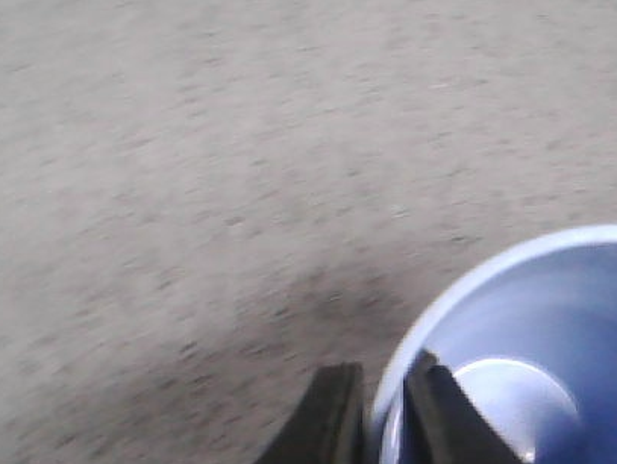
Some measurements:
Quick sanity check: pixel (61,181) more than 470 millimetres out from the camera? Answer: no
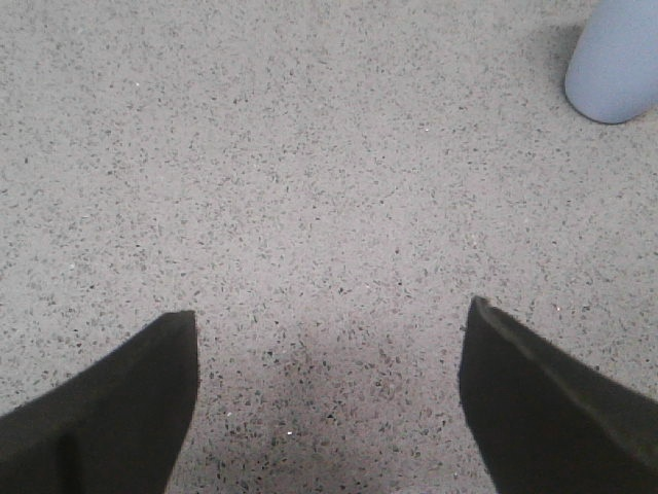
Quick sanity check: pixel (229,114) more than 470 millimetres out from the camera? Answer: no
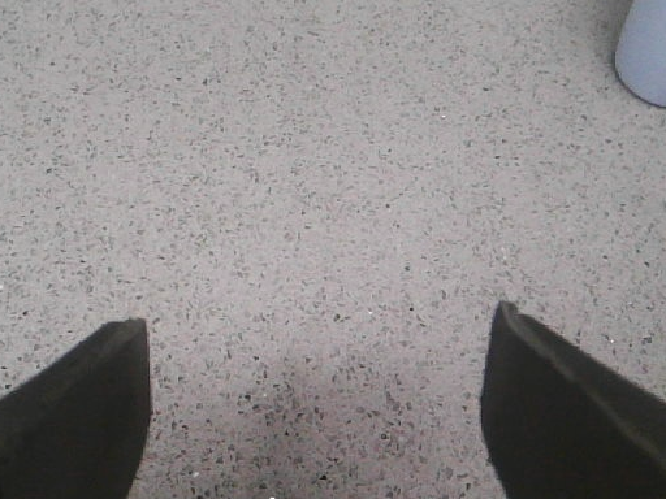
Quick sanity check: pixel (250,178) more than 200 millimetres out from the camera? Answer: yes
